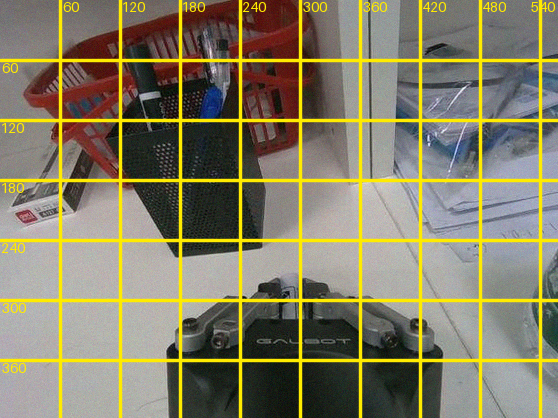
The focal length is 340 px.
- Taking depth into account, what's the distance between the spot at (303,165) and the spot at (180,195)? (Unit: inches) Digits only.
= 5.5
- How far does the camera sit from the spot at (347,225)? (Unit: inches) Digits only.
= 10.3
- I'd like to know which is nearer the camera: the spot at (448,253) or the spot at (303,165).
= spot at (448,253)
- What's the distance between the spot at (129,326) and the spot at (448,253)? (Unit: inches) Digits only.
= 8.8
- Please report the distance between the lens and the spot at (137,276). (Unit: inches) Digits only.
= 10.5
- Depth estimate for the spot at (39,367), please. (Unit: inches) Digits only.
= 8.8
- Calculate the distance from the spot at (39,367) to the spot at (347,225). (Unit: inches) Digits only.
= 9.2
